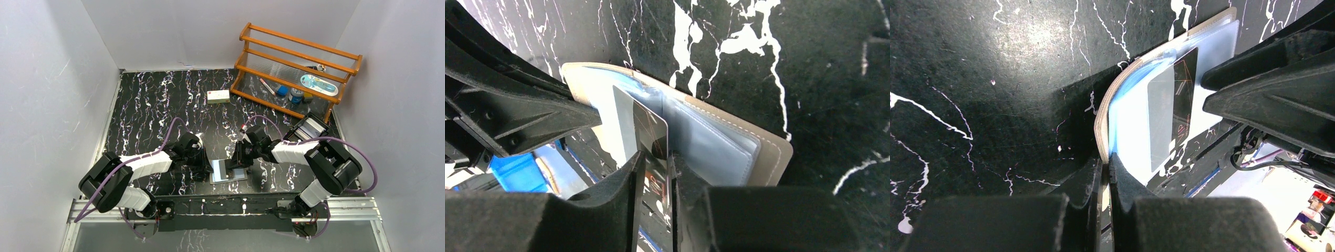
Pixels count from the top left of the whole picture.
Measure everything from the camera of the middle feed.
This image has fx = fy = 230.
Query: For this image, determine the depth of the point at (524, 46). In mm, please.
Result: About 299 millimetres
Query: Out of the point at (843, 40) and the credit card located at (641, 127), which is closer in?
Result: The point at (843, 40)
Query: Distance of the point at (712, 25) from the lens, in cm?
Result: About 9.6 centimetres
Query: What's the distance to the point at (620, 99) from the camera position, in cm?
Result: About 14.9 centimetres
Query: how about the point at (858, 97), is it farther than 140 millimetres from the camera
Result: No
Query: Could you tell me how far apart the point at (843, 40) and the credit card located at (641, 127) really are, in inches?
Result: About 4.2 inches
